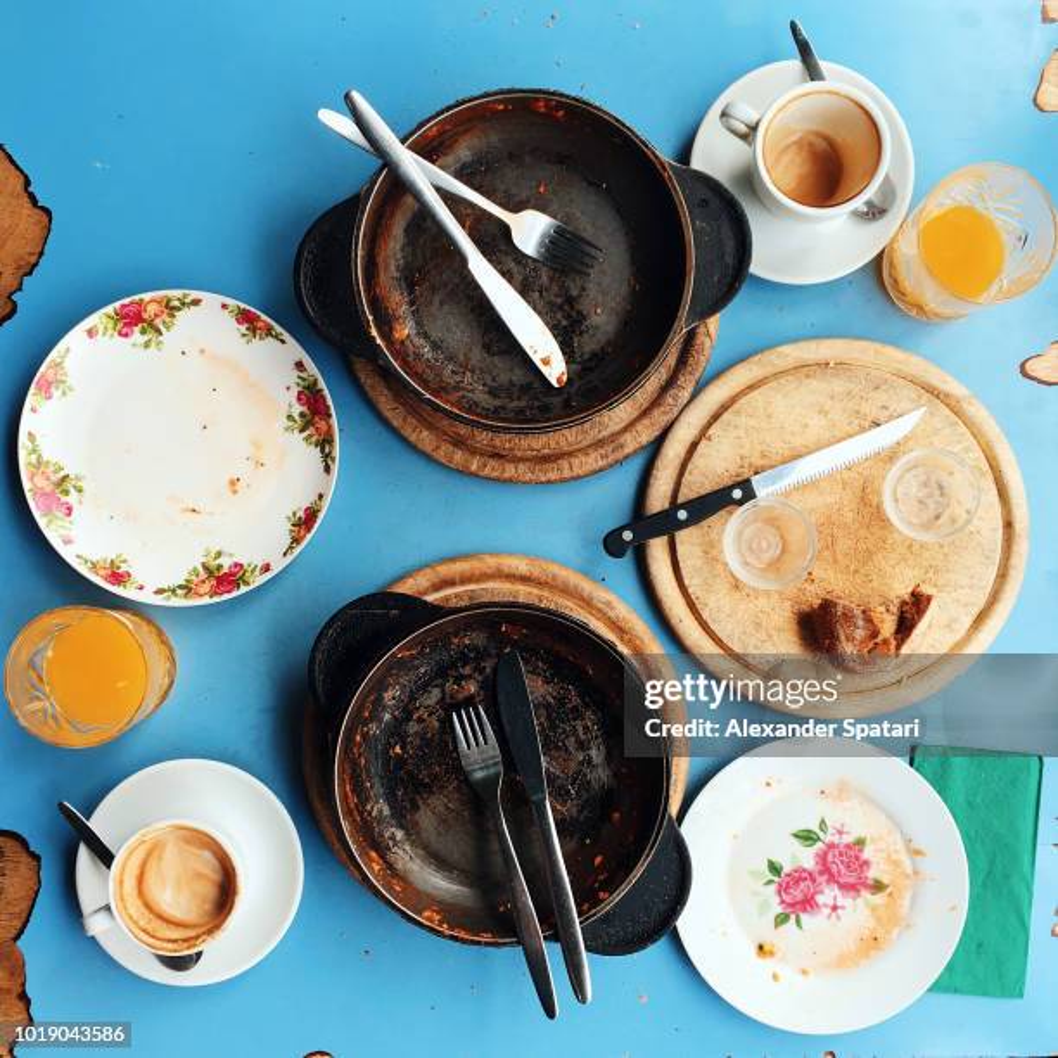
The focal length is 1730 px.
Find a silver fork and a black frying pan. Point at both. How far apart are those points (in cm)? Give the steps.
Silver fork: pixel (490, 792), depth ≈ 99.6 cm
Black frying pan: pixel (585, 315), depth ≈ 102.7 cm
Gap across the image ≈ 28.4 cm
Depth gap = 102.7 - 99.6 = 3.1 cm
Straight-line distance = √(gap across the image² + depth gap²) = √(28.4² + 3.1²) = 28.6 cm
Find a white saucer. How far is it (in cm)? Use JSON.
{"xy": [841, 924], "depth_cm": 106.0}
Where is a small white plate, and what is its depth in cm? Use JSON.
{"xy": [178, 446], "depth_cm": 103.5}
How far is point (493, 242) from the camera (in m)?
1.021
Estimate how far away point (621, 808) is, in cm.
100.1
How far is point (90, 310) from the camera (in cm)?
105.4
